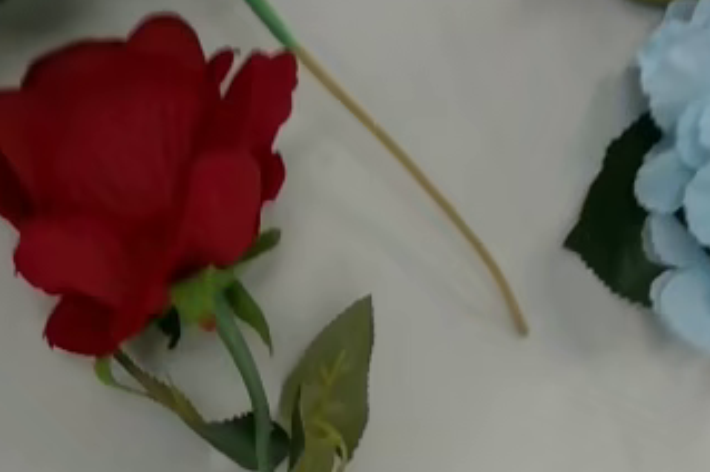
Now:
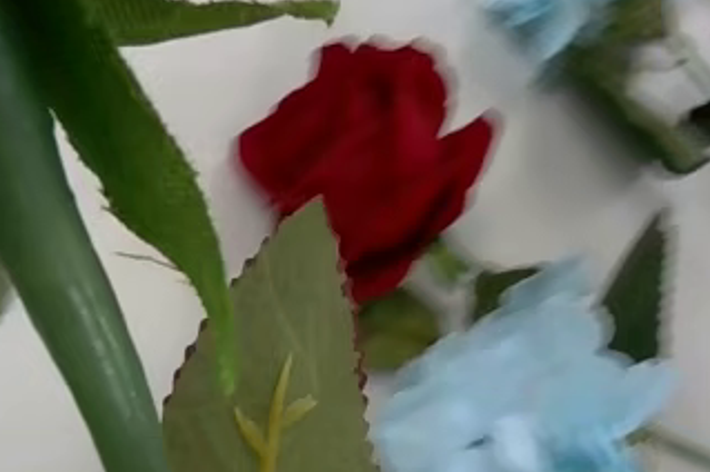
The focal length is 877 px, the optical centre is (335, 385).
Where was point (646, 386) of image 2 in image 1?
out of view
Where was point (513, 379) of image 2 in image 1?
out of view
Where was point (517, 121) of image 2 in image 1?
out of view
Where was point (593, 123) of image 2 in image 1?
out of view
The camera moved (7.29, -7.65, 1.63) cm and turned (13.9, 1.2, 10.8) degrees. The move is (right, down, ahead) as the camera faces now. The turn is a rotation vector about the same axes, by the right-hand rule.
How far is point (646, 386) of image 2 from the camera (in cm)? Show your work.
Same point in image 1: out of view, so can't triangulate
Depth by eye ≈ 29.0 cm
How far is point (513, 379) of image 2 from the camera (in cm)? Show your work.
Same point in image 1: out of view, so can't triangulate
Depth by eye ≈ 31.0 cm
